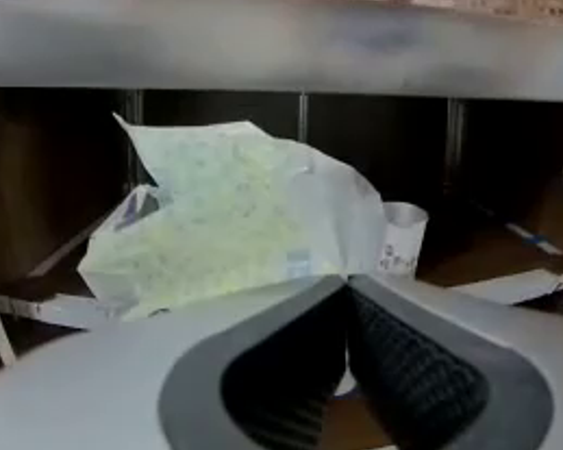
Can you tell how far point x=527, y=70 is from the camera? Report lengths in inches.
8.8
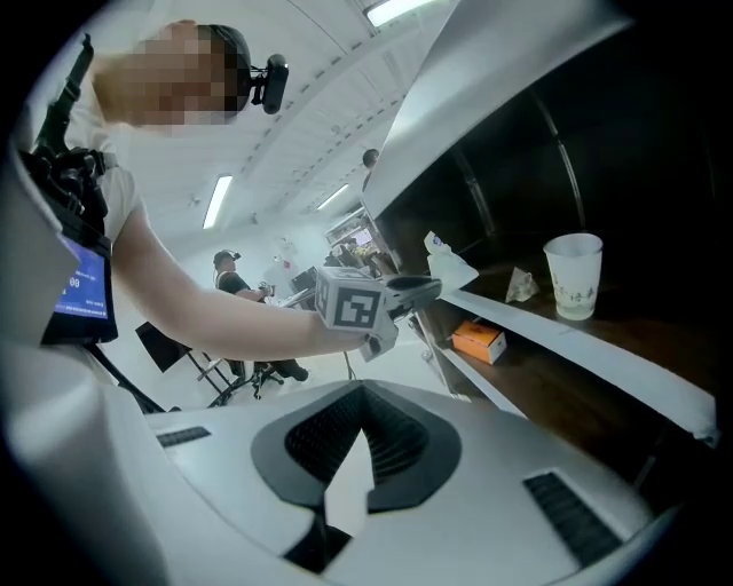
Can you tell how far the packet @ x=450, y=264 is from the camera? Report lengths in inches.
10.7
